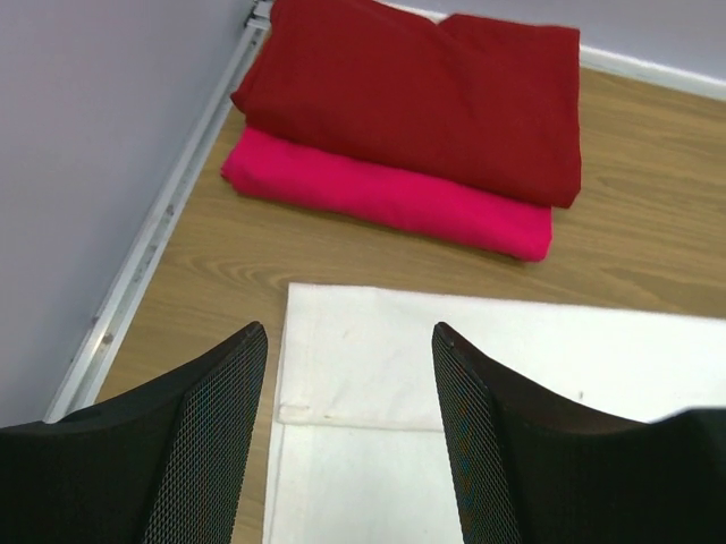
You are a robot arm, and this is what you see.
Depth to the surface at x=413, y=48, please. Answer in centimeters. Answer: 38.0 cm
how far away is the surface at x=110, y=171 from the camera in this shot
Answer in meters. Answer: 0.338 m
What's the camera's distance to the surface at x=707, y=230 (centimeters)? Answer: 40.0 cm
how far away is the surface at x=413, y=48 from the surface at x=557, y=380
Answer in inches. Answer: 11.7 in
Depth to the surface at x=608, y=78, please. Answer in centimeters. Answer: 46.3 cm
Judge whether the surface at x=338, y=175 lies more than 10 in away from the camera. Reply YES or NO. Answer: YES
